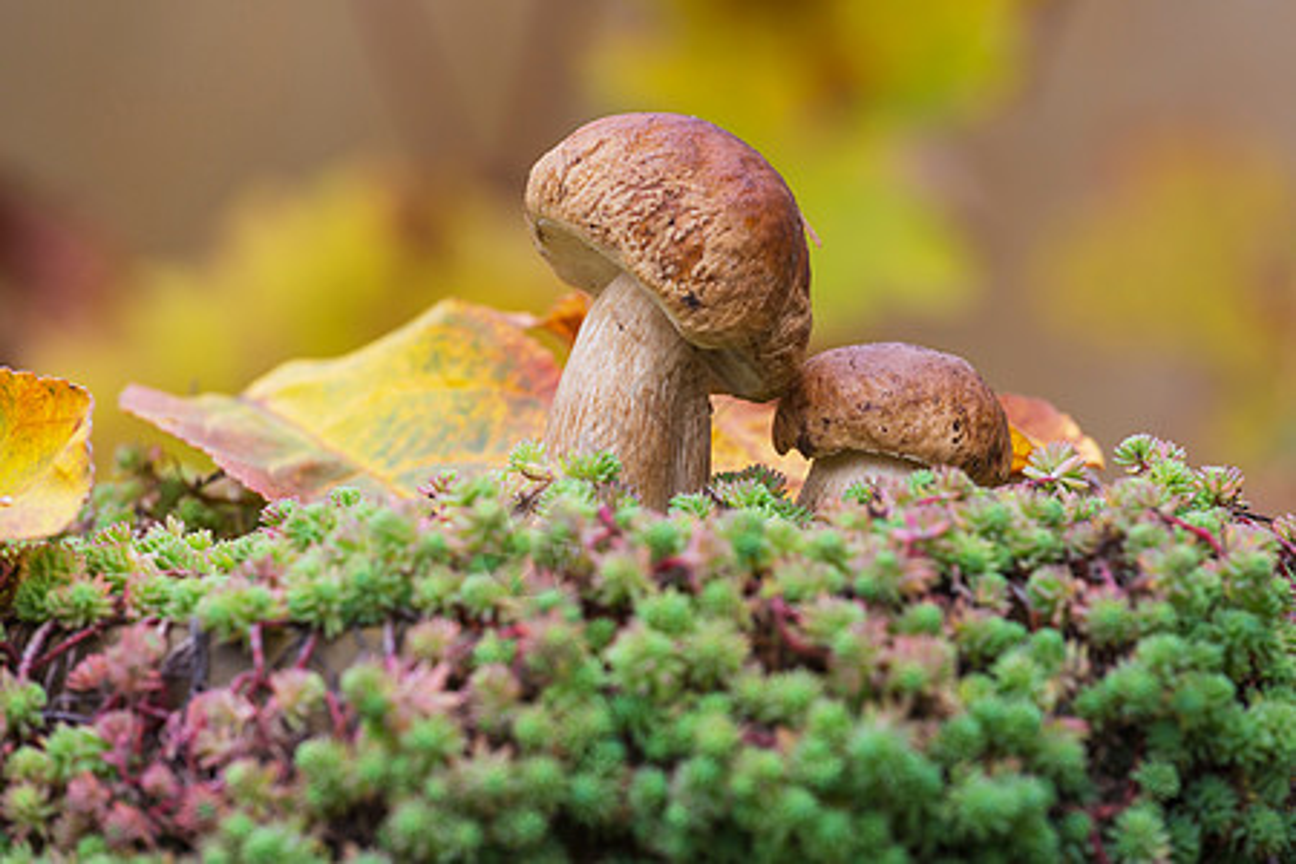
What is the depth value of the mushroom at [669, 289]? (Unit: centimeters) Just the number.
30.2

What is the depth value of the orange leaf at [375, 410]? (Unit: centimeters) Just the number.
39.0

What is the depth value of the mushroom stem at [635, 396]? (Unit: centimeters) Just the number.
32.8

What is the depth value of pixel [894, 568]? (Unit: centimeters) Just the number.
25.5

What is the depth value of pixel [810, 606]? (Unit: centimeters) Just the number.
25.0

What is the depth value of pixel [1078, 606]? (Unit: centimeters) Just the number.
25.8

